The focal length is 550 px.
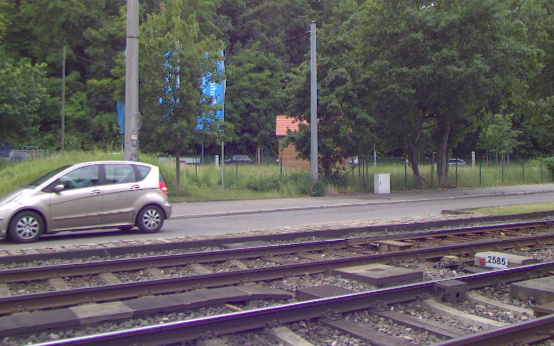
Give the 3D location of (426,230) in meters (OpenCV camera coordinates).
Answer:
(2.89, 1.07, 10.94)

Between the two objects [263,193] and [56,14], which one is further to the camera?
[56,14]

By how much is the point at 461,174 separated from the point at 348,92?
10.6m

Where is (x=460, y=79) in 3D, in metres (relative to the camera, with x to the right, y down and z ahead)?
(8.53, -4.23, 26.03)

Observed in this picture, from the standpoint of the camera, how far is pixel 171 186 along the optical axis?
40.2 ft

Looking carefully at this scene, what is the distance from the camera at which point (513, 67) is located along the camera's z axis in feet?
86.5

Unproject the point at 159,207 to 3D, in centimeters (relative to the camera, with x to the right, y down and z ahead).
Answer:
(-258, 73, 1209)

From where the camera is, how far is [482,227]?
11798 millimetres

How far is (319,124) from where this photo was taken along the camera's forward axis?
25.9 metres

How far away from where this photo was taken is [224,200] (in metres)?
19.6

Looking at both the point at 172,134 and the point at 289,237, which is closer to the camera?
the point at 289,237

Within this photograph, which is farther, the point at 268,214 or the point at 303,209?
the point at 303,209

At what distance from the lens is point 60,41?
64.0 metres

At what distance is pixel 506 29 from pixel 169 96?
1977 centimetres

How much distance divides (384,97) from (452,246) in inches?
730

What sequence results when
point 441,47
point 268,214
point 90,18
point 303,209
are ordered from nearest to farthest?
point 268,214 < point 303,209 < point 441,47 < point 90,18

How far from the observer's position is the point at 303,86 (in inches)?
1047

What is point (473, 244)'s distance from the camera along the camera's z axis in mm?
9282

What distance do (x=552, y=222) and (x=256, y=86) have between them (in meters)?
52.6

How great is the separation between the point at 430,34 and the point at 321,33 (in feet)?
17.2

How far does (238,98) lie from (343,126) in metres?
37.4

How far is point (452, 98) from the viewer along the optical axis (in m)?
27.4

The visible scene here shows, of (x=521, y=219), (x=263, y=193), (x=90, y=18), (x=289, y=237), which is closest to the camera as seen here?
(x=289, y=237)
